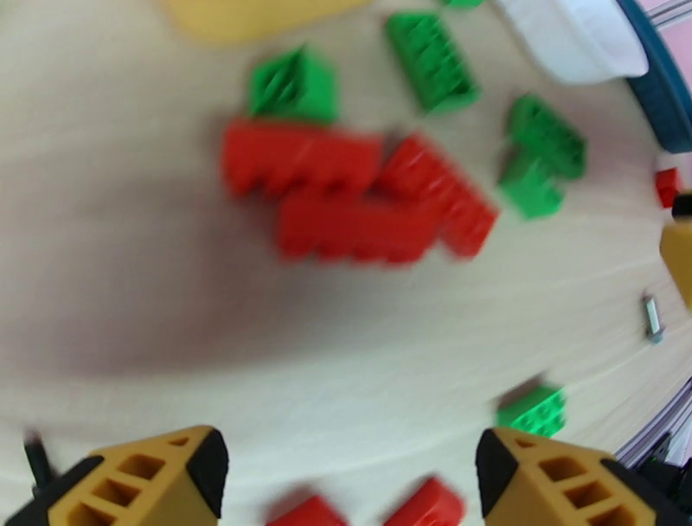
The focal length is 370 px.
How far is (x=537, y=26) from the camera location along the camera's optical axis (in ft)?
0.641

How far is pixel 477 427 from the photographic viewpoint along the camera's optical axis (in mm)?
196

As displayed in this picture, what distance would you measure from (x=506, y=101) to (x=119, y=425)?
30.1 centimetres

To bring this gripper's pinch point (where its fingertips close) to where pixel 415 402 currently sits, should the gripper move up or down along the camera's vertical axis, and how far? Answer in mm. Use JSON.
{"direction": "down", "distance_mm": 22}

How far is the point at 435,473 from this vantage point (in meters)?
0.187

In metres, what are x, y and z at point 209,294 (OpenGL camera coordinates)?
(-0.062, -0.011, -0.154)

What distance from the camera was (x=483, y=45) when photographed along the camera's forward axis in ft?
0.690

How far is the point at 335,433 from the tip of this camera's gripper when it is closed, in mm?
86

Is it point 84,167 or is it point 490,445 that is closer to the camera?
point 490,445

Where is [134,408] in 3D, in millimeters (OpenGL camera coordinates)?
(-101, -65, -139)

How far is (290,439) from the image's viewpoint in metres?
0.162

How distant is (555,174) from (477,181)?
7.5 centimetres

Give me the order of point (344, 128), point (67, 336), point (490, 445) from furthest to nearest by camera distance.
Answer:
point (344, 128), point (67, 336), point (490, 445)

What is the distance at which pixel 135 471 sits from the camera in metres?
0.063

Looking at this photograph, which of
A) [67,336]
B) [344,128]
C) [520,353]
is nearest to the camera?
[67,336]

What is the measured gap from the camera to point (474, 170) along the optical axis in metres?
0.200

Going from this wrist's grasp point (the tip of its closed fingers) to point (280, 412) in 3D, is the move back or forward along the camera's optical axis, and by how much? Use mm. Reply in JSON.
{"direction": "forward", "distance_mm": 71}

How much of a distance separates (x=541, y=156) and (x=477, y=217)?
0.280 feet

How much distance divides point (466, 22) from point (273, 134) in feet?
0.618

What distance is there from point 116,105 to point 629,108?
18.91 inches

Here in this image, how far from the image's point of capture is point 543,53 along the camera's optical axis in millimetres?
210

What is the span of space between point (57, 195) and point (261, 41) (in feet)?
0.439

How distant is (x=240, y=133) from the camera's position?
5.12 inches

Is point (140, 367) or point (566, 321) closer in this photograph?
point (140, 367)

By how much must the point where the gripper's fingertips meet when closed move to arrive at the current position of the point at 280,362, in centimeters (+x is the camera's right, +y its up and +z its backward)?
(-3.4, 0.6, -7.2)

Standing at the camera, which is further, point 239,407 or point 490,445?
point 239,407

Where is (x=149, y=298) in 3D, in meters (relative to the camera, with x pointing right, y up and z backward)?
(-0.090, -0.013, -0.145)
